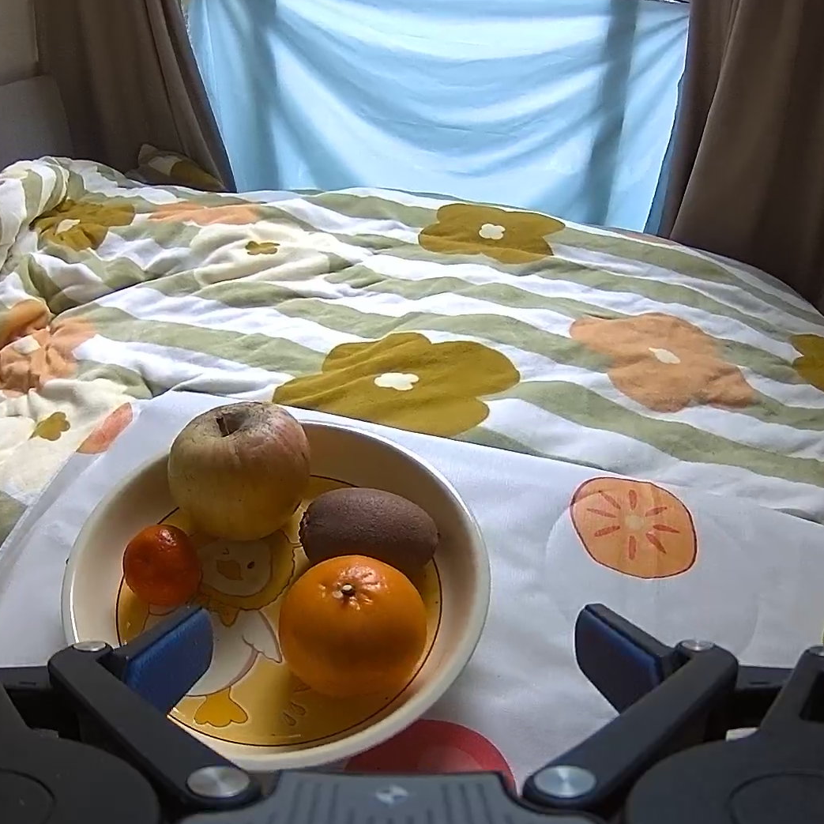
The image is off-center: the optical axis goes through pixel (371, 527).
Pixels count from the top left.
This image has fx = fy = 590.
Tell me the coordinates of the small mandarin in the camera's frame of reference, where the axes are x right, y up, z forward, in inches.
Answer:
(-4.1, -1.7, 9.9)
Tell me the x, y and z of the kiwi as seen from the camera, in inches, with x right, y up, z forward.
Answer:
(-0.3, -1.0, 10.5)
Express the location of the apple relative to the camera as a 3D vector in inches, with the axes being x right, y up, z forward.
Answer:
(-2.6, 0.0, 10.3)
